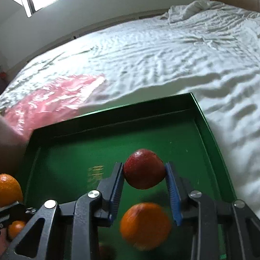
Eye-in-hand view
The scene depth at the red fruit @ [144, 172] is 4.0 inches.
In reality, the red fruit @ [144, 172] is 1.2 inches wide.
